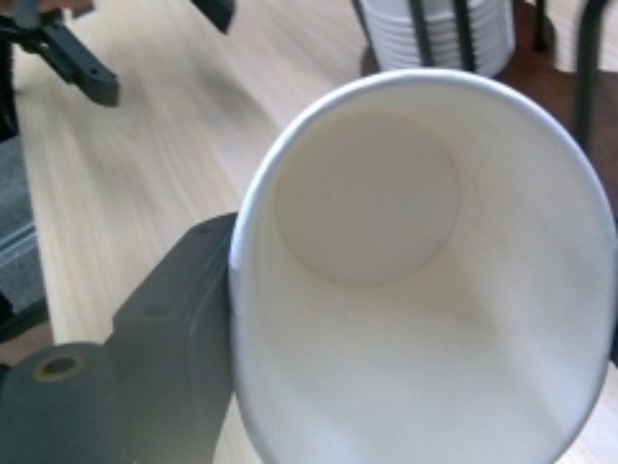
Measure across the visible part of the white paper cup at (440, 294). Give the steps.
Real size ≈ 6.0 cm
Endpoints: (232, 294), (616, 294)
Size in the image = 616 − 232 = 384 px
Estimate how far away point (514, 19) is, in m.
0.306
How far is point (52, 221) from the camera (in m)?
0.315
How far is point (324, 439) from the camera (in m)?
0.092
